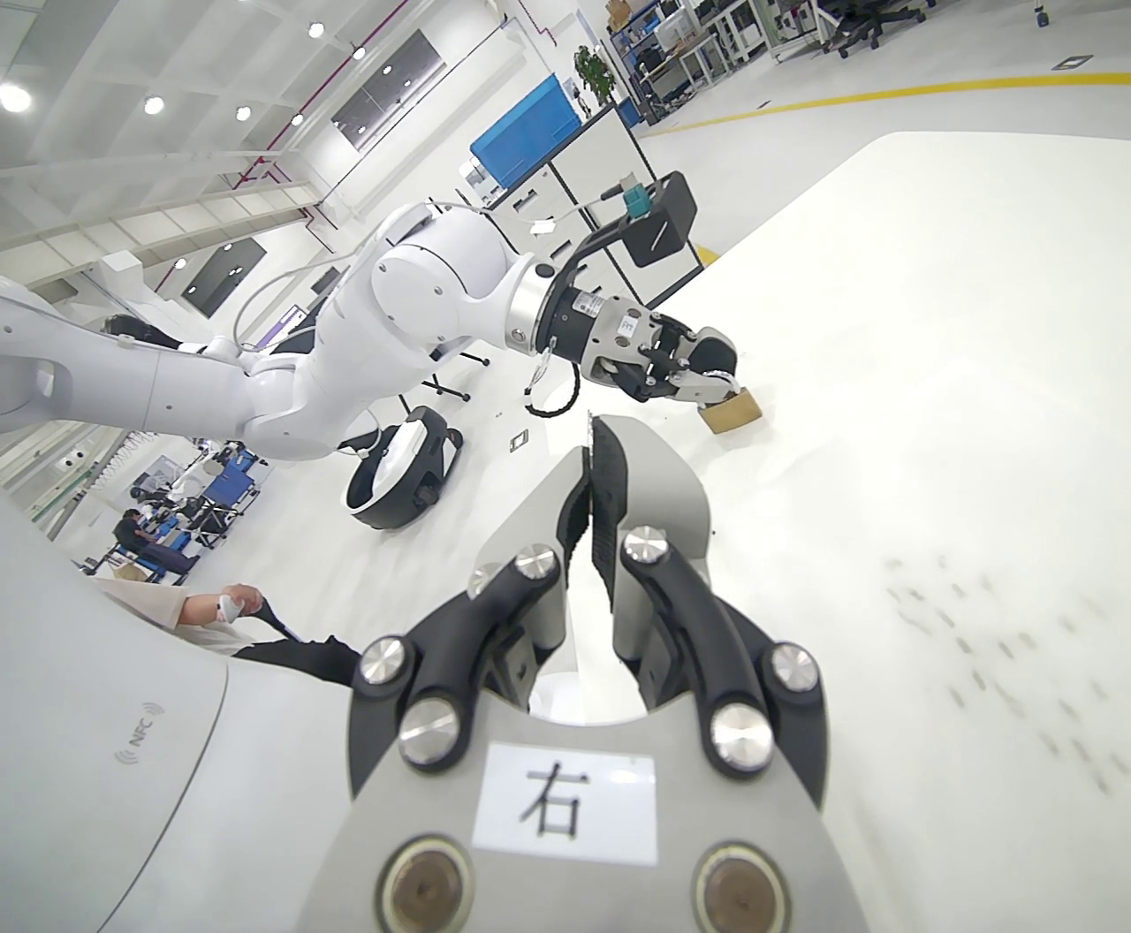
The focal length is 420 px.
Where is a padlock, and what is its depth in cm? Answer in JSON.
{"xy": [731, 411], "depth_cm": 35.2}
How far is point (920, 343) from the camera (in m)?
0.296
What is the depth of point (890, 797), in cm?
16.4
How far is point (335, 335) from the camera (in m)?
0.356
